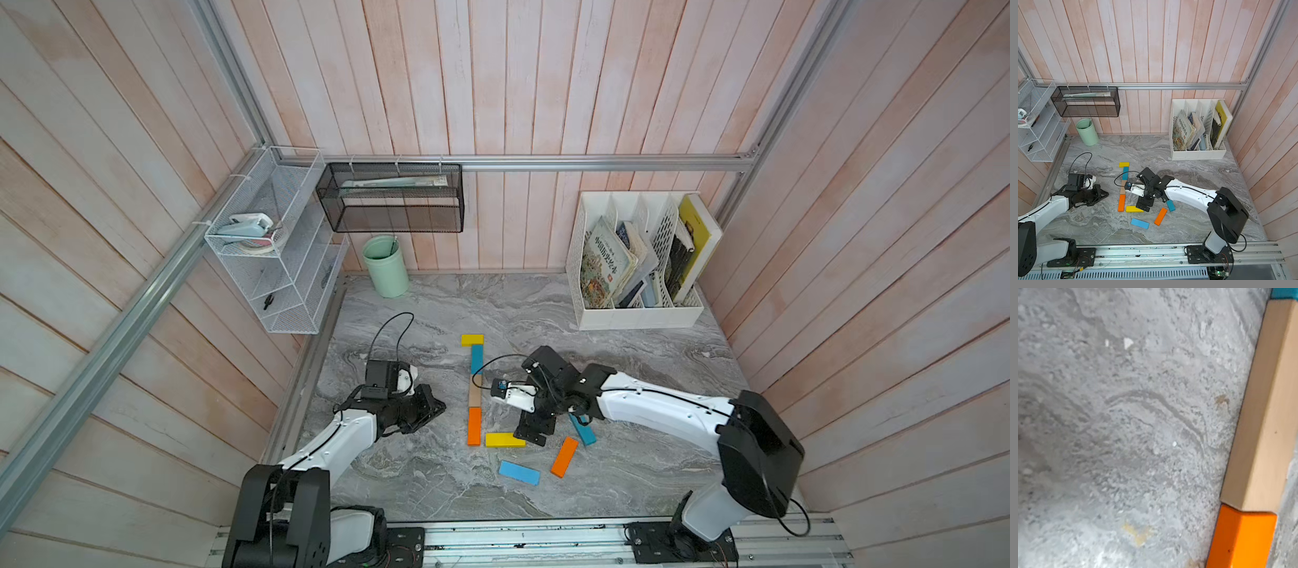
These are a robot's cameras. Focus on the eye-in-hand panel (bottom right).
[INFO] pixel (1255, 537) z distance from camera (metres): 0.162
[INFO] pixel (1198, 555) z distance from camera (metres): 0.162
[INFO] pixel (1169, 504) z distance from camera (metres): 0.146
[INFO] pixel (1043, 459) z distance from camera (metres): 0.112
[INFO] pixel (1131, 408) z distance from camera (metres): 0.126
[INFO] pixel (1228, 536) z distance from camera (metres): 0.158
